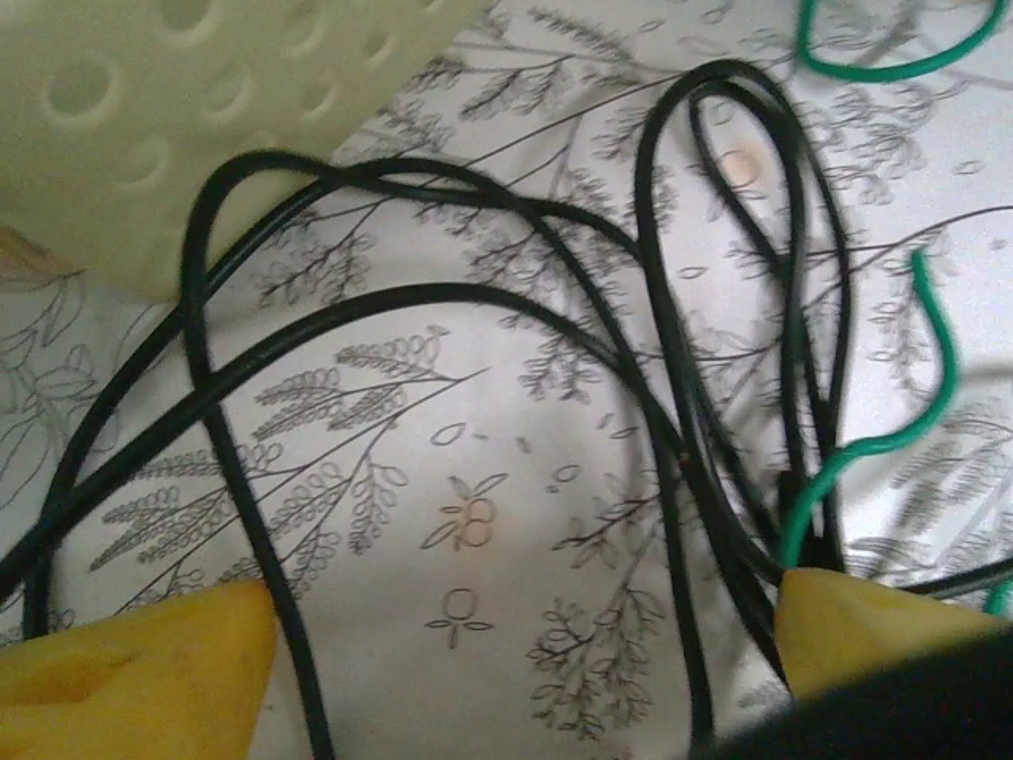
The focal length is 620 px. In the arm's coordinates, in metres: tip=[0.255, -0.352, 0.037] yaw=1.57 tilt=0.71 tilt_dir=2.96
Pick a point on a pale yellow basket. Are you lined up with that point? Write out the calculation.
Pale yellow basket: pixel (128, 98)
Where the gripper would land if lowered straight down: (508, 596)
Gap right in the image ≈ -0.049 m
Gap up in the image ≈ 0.059 m
Image right, in the arm's axes = (cos(yaw), sin(yaw)) = (cos(1.57), sin(1.57)) = (0.001, 1.000)
Image up, in the arm's axes = (-sin(yaw), cos(yaw)) = (-1.000, 0.001)
Move = gap right × image right + gap up × image up = -0.049 × (0.001, 1.000) + 0.059 × (-1.000, 0.001) = (-0.059, -0.049) m
Target = tip + move = (0.255, -0.352) + (-0.059, -0.049) = (0.196, -0.401) m
Distance to move = √((-0.059)² + (-0.049)²) = 0.077 m
Lined up (within 0.02 m)? 0.077 ≥ 0.02, so no
